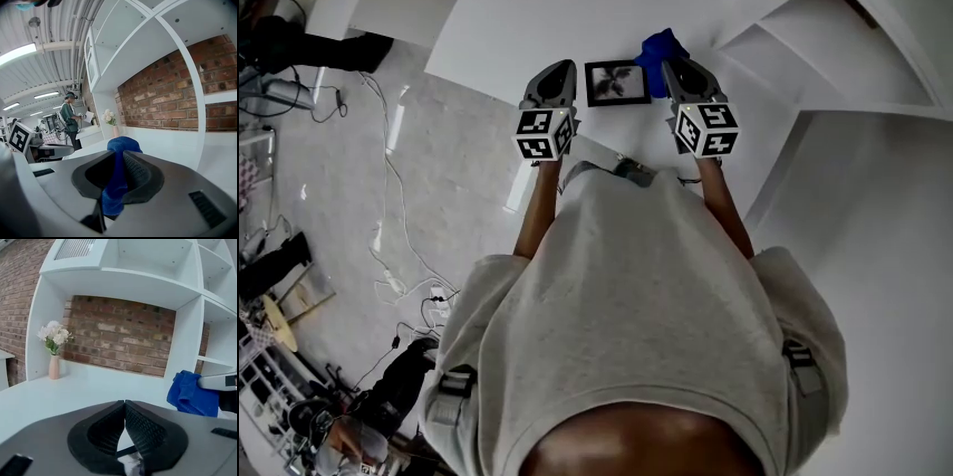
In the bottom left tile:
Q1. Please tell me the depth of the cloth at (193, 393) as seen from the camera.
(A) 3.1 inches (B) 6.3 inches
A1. B

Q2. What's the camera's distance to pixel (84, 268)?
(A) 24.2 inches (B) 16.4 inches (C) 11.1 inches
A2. C

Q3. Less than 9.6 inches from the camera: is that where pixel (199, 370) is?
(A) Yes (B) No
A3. B

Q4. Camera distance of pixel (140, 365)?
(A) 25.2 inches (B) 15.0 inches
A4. A

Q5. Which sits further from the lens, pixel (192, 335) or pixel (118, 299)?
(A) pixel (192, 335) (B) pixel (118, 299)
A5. B

